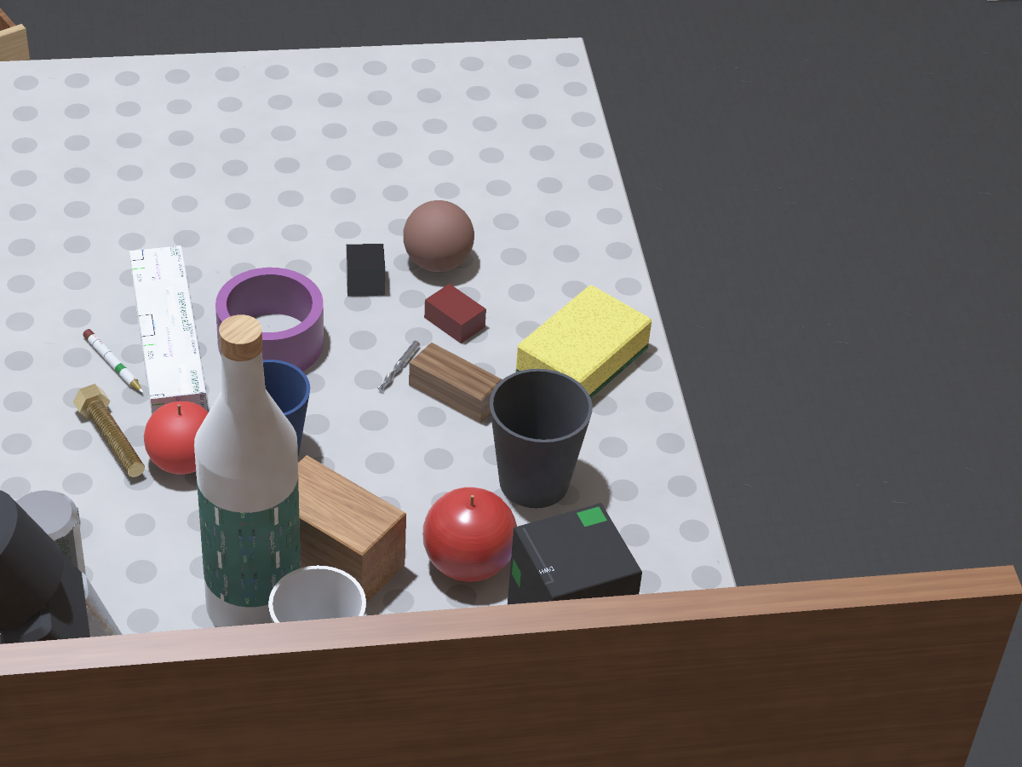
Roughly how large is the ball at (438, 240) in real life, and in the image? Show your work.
Real size ≈ 6.5 cm
Edge pixels: (438, 200), (438, 271)
Size in the image = 271 − 200 = 71 px
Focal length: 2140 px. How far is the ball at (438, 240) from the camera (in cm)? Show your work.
Distance = focal length × real size ÷ size in the image = 2140 × 6.5 ÷ 71 = 195.9 cm
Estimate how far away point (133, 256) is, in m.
1.946
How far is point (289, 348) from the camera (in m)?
1.879
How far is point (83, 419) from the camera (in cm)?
185.1
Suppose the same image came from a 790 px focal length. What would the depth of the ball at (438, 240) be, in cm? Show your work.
Distance = focal length × real size ÷ size in the image = 790 × 6.5 ÷ 71 = 72.3 cm
